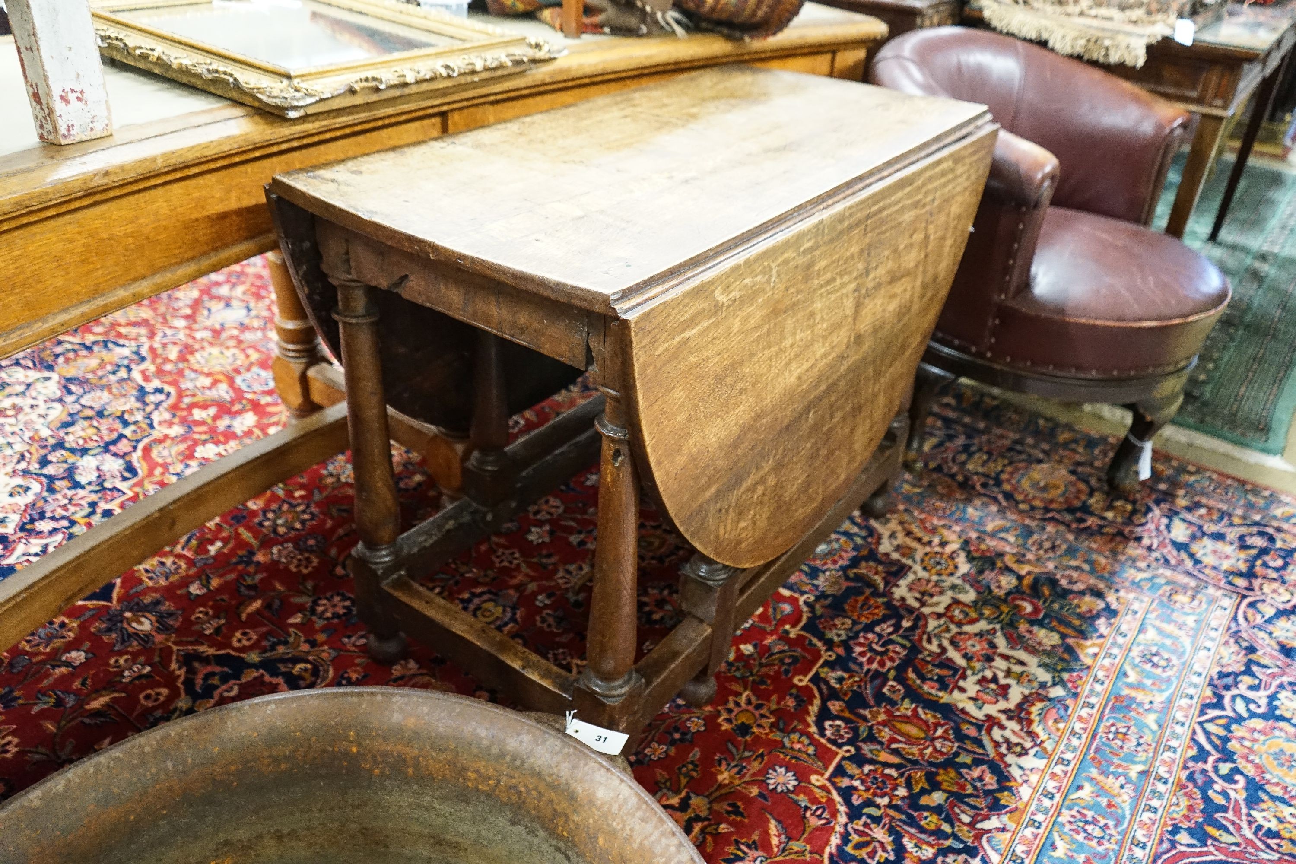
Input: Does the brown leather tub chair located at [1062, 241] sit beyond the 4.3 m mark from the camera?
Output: no
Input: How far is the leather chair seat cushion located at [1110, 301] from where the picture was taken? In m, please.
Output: 2.45
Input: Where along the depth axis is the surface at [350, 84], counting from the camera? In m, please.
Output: 1.80
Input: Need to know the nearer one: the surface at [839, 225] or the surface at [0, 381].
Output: surface at [839, 225]
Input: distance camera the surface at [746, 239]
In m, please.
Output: 1.69
